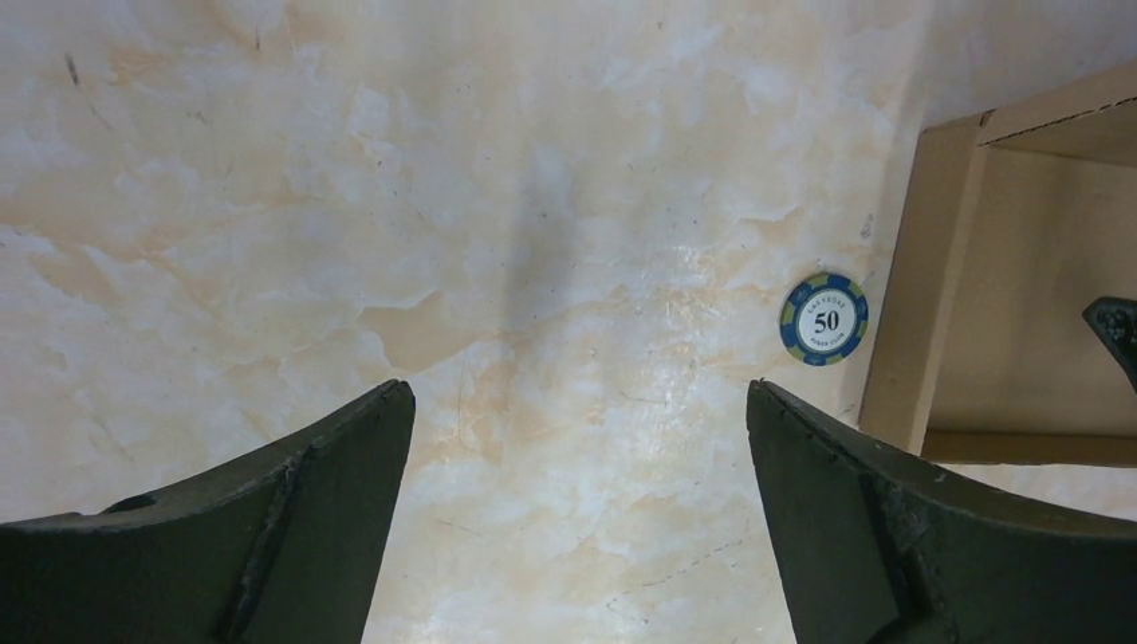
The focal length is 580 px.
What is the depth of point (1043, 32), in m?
0.236
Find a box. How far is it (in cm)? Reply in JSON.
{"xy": [996, 388], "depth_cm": 27.1}
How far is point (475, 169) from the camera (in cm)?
20.9
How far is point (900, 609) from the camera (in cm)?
7.8
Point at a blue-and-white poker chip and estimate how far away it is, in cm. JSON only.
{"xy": [826, 305], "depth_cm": 24.4}
